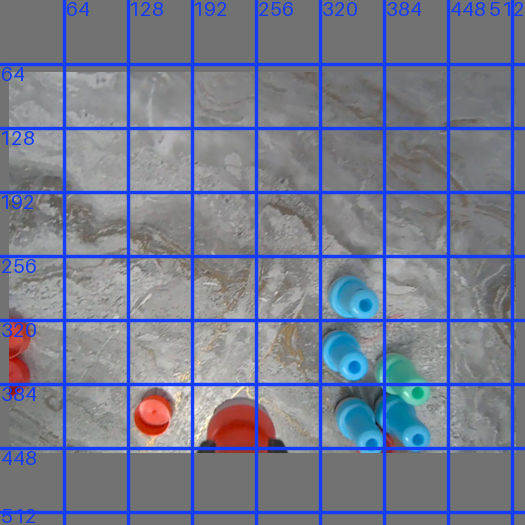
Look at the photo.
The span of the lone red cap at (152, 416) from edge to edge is 27 millimetres.
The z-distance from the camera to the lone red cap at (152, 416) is 214 millimetres.
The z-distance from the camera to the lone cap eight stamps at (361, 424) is 189 millimetres.
